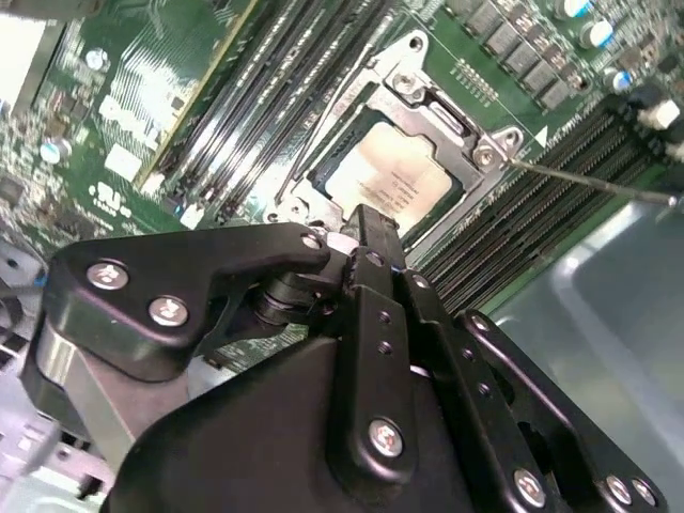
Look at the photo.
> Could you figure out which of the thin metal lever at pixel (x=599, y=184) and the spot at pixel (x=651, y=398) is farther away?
thin metal lever at pixel (x=599, y=184)
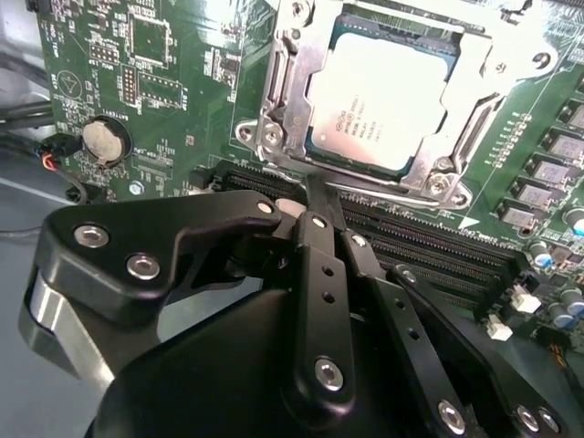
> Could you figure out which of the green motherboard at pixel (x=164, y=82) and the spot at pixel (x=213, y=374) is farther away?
green motherboard at pixel (x=164, y=82)
